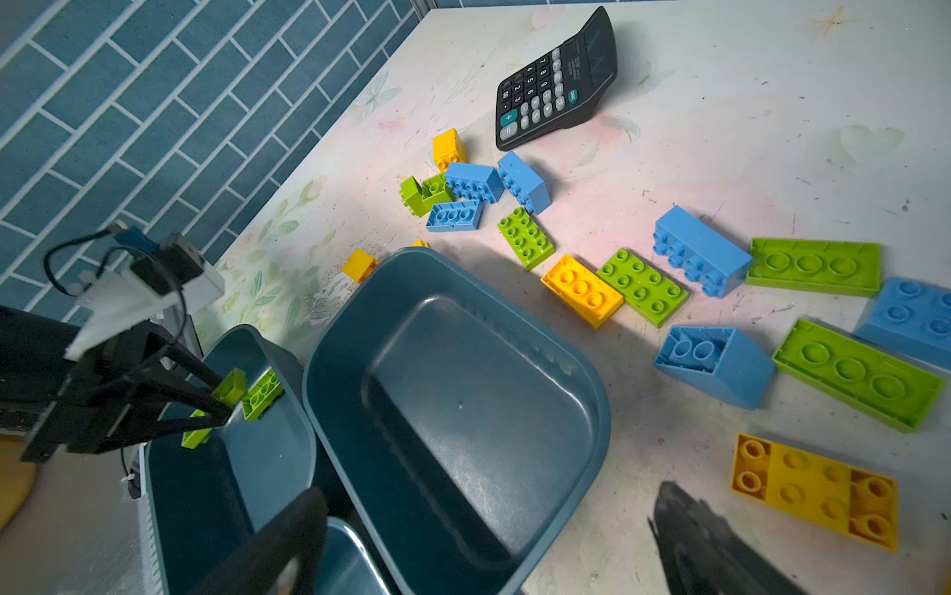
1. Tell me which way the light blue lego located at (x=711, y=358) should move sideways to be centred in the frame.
left
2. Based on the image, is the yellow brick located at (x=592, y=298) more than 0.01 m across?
yes
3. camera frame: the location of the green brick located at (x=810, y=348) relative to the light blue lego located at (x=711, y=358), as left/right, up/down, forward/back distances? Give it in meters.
0.060 m to the right, 0.006 m up, 0.001 m back
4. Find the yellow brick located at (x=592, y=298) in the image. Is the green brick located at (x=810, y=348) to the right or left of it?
right
